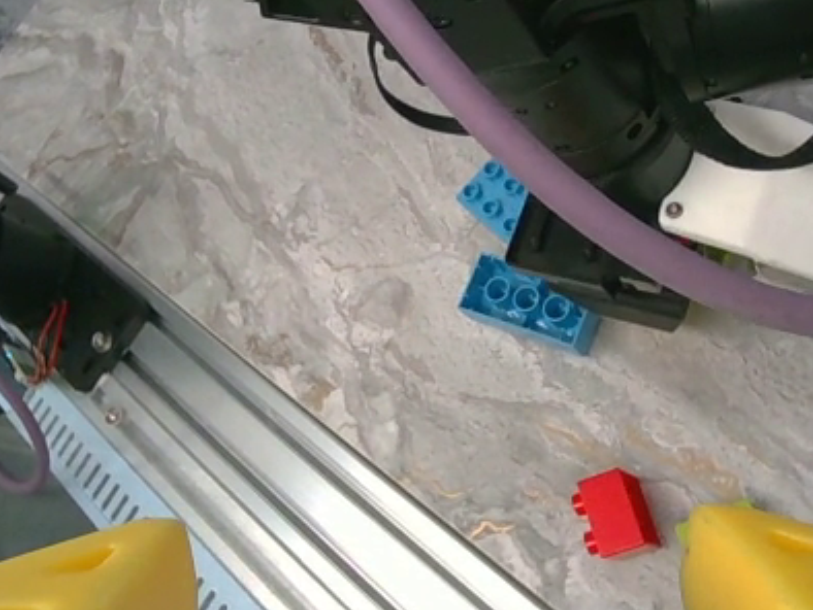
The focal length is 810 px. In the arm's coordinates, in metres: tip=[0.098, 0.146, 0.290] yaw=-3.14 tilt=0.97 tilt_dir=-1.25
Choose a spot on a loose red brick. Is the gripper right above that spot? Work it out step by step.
Loose red brick: pixel (615, 514)
Going straight down, the gripper lands at: (732, 607)
Error right in the picture ≈ -0.036 m
Error up in the picture ≈ 0.035 m
Picture right, in the arm's axes = (cos(yaw), sin(yaw)) = (cos(-3.14), sin(-3.14)) = (-1.000, -0.002)
Picture up, in the arm's axes = (-sin(yaw), cos(yaw)) = (0.002, -1.000)
Move = error right · picture right + error up · picture up = -0.036 · (-1.000, -0.002) + 0.035 · (0.002, -1.000) = (0.036, -0.035) m
Target = tip + move = (0.098, 0.146) + (0.036, -0.035) = (0.134, 0.111) m
Length of the move = √(0.036² + (-0.035)²) = 0.050 m
Lined up (within 0.02 m)? 0.050 ≥ 0.02, so no
